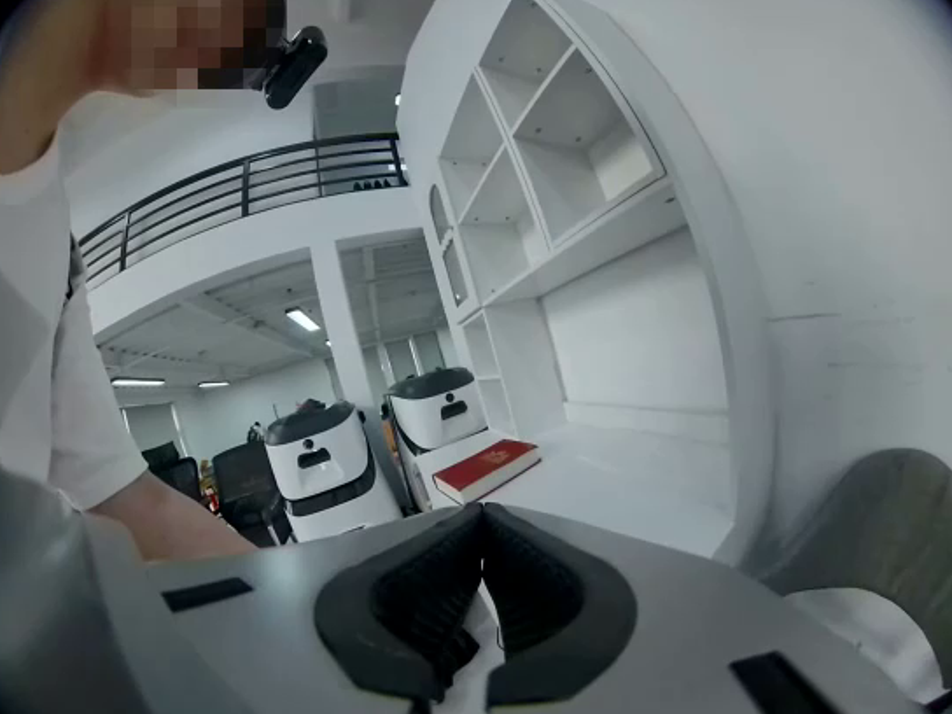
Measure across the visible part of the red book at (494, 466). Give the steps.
Physical size ≈ 28.1 cm
Endpoints: (443, 491), (536, 446)
Size in pixels = √((536 - 443)² + (491 - 446)²) = 103 px
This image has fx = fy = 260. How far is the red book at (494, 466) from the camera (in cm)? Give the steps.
Depth = focal length × physical size / size in pixels = 260 × 28.1 / 103 = 70.9 cm
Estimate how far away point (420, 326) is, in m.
5.208
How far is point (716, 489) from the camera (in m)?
0.363
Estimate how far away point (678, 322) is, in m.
0.540
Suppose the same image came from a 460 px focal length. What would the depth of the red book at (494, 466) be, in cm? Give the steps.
Depth = focal length × physical size / size in pixels = 460 × 28.1 / 103 = 125.5 cm
